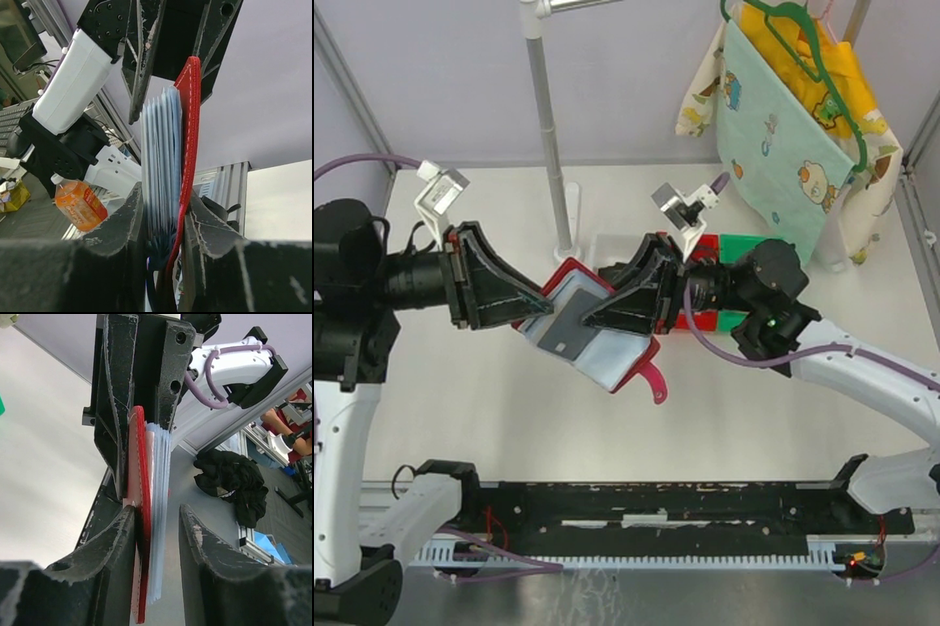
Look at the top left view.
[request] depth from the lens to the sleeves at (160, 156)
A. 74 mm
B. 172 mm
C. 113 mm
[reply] C.
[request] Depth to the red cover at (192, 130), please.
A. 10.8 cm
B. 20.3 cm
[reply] A.
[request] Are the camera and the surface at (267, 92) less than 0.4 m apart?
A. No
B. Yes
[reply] A.
